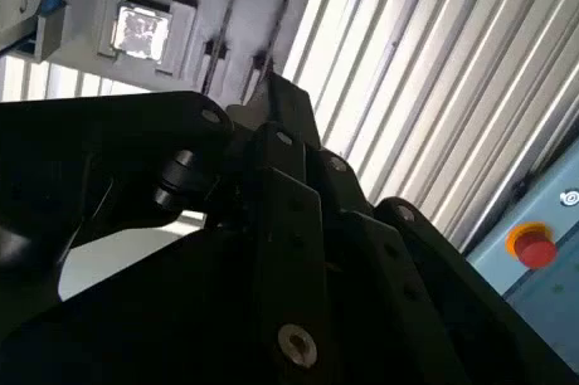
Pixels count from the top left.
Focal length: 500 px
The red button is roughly 3.2 centimetres across.
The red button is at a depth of 40.7 centimetres.
